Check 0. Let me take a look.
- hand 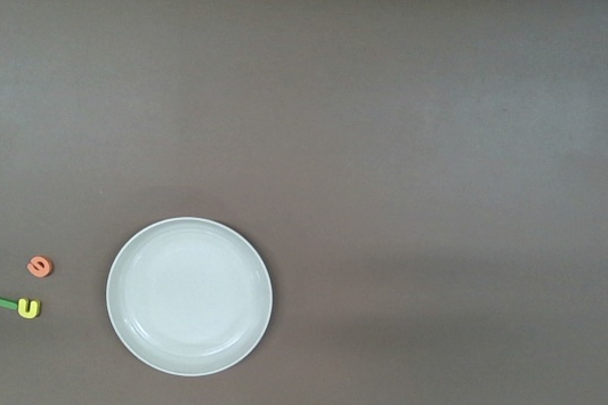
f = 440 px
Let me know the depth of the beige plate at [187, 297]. 0.553 m
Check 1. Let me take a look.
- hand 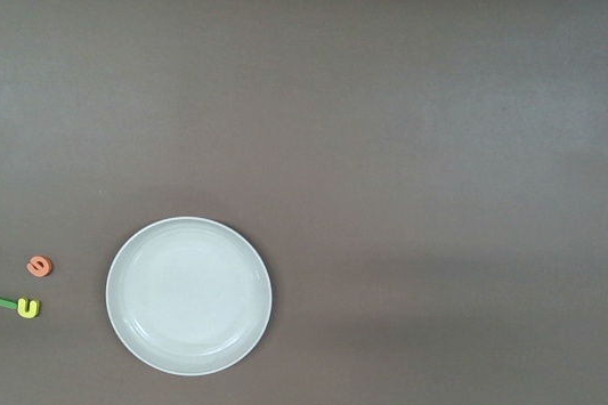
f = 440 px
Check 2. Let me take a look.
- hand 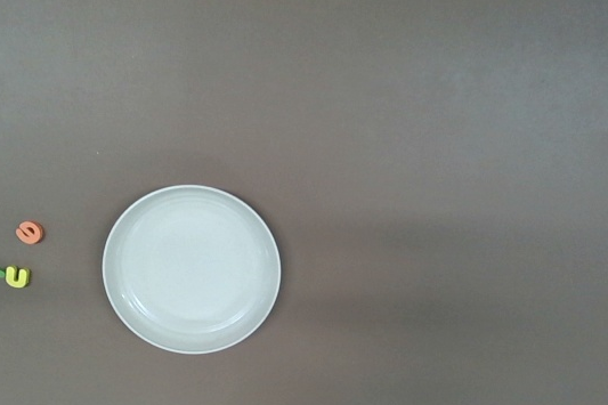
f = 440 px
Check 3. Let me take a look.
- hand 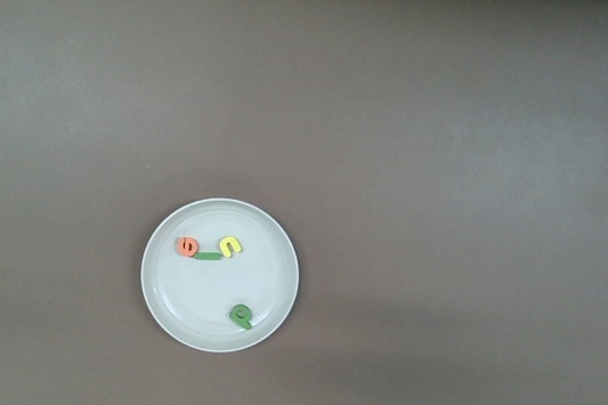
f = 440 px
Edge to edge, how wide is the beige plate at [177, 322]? 0.201 m
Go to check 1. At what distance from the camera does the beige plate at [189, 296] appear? 0.552 m
